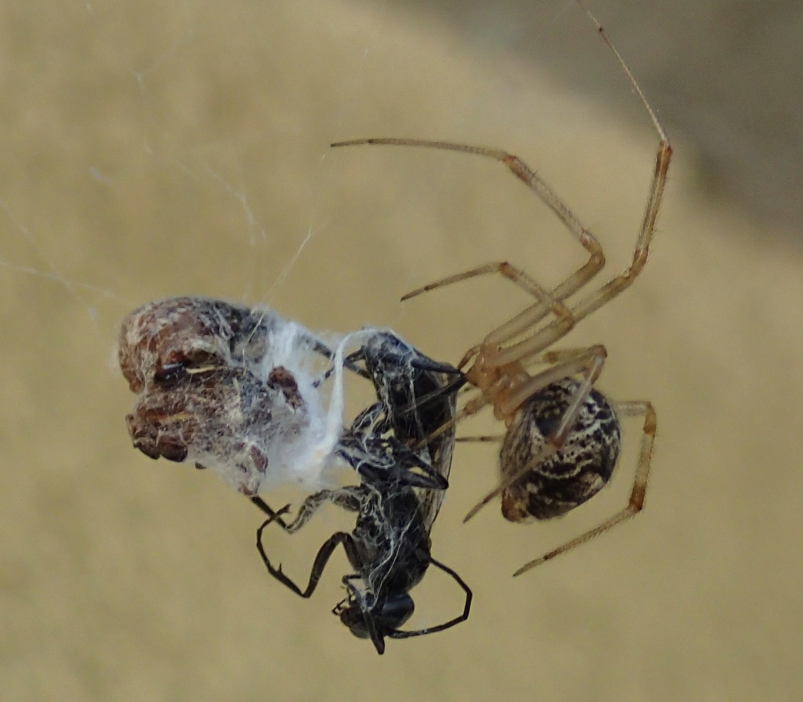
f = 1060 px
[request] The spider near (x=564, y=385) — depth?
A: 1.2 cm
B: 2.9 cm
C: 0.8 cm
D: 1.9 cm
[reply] B
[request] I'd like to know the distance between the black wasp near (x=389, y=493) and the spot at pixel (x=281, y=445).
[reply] 0.3 cm
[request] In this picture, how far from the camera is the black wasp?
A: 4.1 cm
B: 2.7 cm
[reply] B
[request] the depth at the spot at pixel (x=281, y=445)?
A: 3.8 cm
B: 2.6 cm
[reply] B
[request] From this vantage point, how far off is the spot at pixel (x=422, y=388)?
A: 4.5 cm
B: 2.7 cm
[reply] B
